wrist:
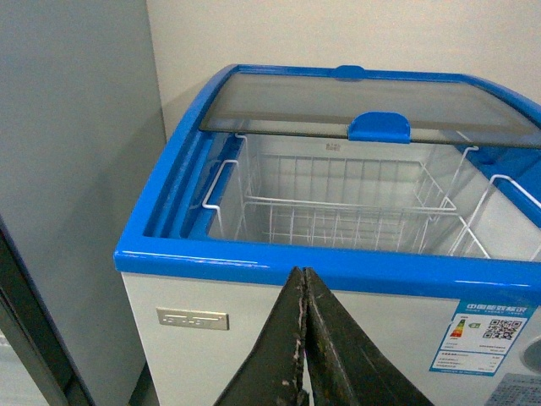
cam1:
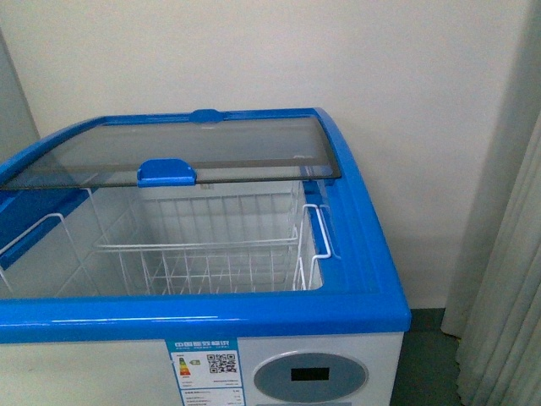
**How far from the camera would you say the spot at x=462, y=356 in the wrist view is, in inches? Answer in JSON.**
{"result_in": 12.1}

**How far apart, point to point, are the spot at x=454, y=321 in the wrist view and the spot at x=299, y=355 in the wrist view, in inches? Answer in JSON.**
{"result_in": 10.8}

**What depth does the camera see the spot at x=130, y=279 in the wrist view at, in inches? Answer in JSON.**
{"result_in": 11.6}

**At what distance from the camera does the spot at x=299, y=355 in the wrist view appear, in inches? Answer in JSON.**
{"result_in": 2.6}

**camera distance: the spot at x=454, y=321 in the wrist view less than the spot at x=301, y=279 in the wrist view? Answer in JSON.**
{"result": false}

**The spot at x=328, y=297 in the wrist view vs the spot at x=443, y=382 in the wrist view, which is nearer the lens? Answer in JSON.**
{"result": "spot at x=328, y=297 in the wrist view"}

